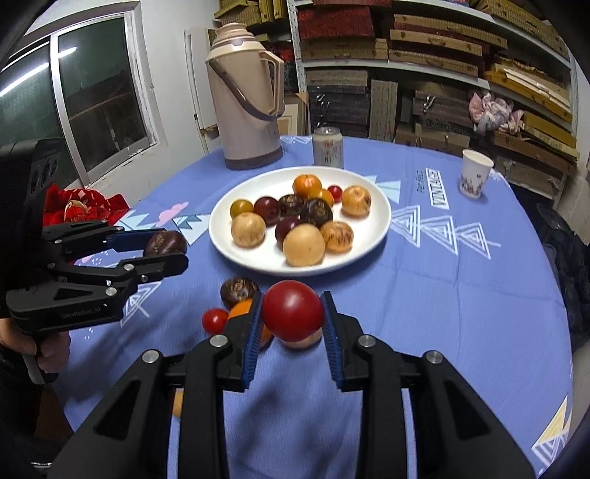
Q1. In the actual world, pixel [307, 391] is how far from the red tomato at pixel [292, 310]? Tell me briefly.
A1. Roughly 115 millimeters in a straight line.

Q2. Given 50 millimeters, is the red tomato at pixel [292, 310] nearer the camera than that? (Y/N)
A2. N

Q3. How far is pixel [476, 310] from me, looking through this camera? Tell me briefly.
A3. 183 millimeters or so.

